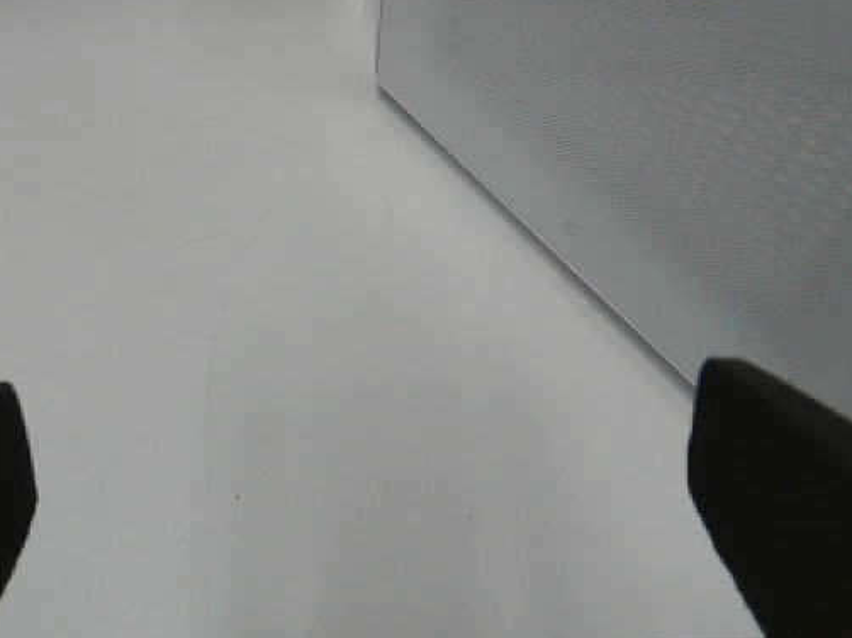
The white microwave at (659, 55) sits 270 millimeters from the gripper's fingertips.
